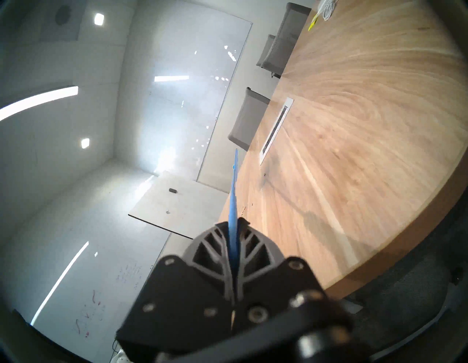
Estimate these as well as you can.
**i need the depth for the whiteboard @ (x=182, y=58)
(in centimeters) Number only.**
257.7

